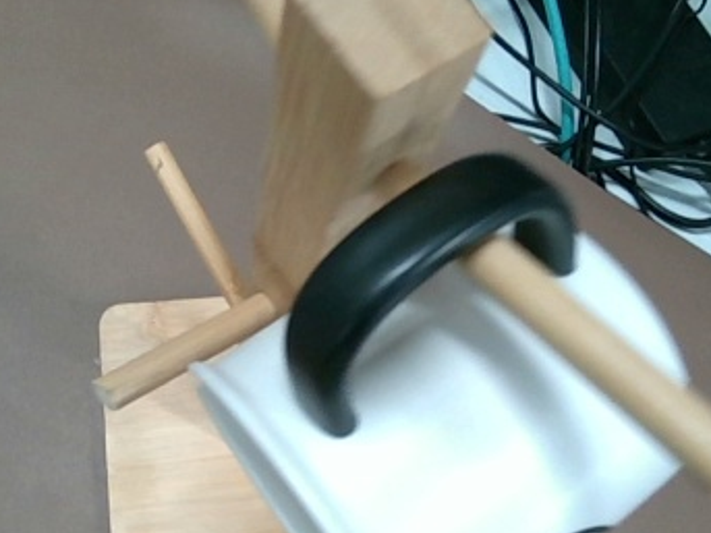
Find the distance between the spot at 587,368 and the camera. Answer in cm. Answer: 13.1cm.
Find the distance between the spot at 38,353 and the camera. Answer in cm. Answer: 43.7cm.
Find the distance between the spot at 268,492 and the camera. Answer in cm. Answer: 18.6cm.
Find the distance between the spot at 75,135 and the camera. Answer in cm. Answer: 49.5cm.
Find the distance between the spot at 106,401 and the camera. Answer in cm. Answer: 20.9cm.
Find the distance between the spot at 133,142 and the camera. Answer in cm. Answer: 49.9cm.
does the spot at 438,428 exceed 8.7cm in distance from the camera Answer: Yes.
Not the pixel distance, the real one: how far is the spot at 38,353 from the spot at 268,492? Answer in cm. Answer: 29.6cm.
